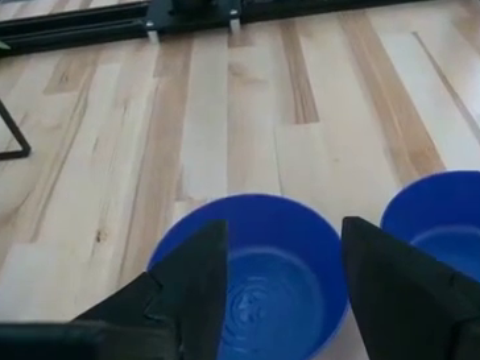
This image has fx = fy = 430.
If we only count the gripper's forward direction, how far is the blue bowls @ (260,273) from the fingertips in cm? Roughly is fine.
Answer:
16
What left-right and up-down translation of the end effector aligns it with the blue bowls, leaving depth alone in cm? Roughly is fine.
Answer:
left by 0 and down by 12
